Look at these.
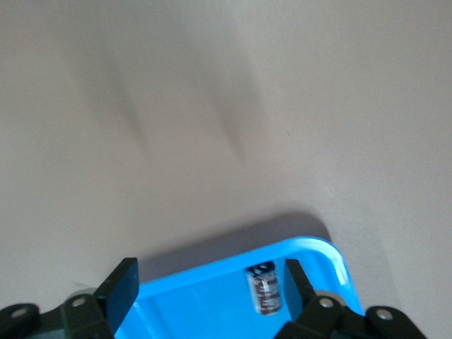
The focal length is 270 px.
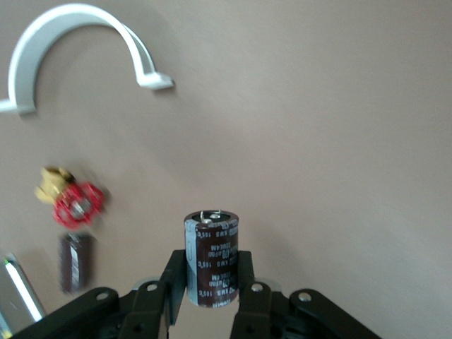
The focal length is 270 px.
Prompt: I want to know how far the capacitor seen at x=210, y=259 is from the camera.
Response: roughly 14.1 cm

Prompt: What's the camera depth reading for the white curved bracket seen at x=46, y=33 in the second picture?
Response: roughly 29.5 cm

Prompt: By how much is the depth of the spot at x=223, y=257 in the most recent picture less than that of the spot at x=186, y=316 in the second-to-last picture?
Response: 17.6 cm

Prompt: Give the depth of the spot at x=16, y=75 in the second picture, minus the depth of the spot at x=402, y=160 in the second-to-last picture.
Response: 4.4 cm

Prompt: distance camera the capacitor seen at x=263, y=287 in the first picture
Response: roughly 26.3 cm

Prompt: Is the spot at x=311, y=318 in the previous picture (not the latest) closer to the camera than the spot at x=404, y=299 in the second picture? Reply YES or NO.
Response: YES

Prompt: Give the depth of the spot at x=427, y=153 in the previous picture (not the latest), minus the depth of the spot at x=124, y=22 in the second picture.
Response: -4.4 cm

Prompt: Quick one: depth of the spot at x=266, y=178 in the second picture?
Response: roughly 27.2 cm

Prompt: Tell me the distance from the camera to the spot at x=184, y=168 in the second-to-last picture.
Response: roughly 27.4 cm

